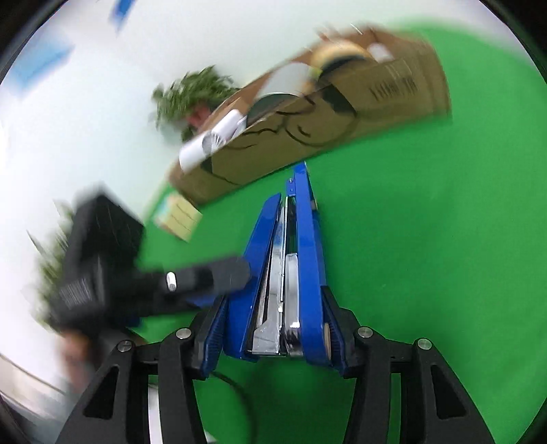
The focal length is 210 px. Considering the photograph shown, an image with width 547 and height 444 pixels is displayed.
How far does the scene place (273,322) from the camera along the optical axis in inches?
4.01

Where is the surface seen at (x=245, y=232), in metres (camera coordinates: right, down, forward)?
(-0.033, -0.006, 0.241)

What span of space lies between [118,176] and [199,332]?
966mm

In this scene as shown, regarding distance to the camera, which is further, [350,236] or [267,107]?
[267,107]

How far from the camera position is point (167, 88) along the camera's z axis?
0.871 metres

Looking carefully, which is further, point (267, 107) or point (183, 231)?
point (183, 231)

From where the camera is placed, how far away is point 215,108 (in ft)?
3.134

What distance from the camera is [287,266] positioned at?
123 millimetres

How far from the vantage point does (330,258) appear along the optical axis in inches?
6.17

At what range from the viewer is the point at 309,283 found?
0.100 meters

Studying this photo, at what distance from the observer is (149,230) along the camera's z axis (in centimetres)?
58.1

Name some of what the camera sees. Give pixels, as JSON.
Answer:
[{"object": "stapler", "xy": [291, 256]}]

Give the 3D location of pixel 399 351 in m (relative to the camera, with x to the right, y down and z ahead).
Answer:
(0.052, 0.047, 0.066)

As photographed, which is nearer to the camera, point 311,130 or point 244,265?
point 244,265

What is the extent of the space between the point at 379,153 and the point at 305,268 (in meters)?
0.144

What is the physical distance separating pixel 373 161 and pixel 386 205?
5.5 cm

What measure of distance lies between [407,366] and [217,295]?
0.098 metres

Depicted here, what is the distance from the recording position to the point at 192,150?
0.884ft
